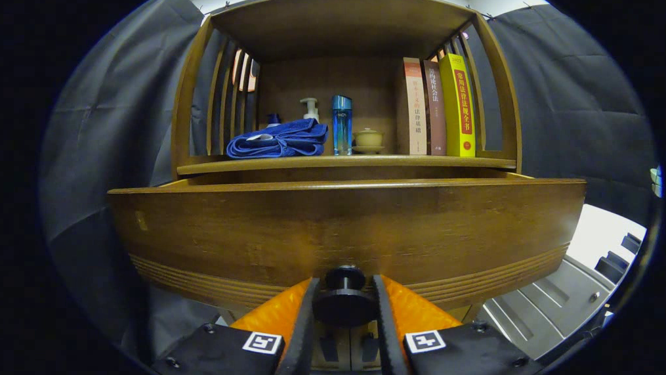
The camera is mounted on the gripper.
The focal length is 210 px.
Give me the range from the camera to the small lidded cup @ <369, 140>.
a. 0.299 m b. 0.535 m c. 1.707 m d. 0.955 m

b

What's the 3D distance the folded blue towel @ <277, 140> to the countertop @ <346, 163>?
a. 0.344 m b. 0.163 m c. 1.537 m d. 0.727 m

b

Depth to the white pump bottle @ <311, 109>, please.
a. 1.176 m b. 0.580 m

b

